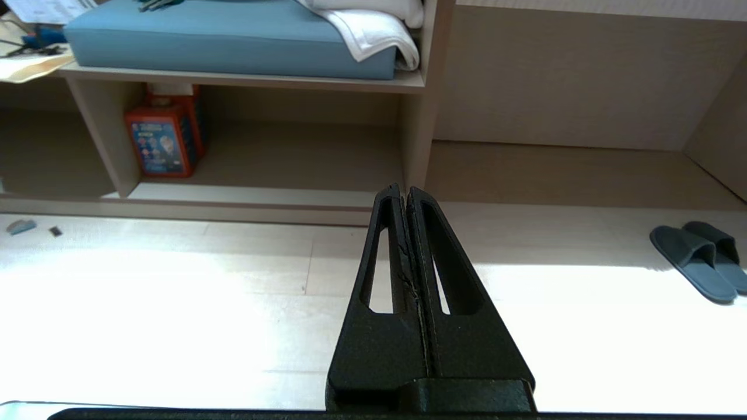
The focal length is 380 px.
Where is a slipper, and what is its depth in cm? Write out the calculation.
Position in the image: (688, 249)
Edges: (682, 275), (714, 244)
Apparent size = √((714 − 682)² + (275 − 244)²) = 45 px
Actual size ≈ 11.6 cm
Distance from the camera = focal length × actual size ÷ apparent size = 380 × 11.6 ÷ 45 = 98.0 cm
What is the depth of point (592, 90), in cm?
138.4
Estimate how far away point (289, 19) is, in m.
0.85
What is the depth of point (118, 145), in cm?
97.9
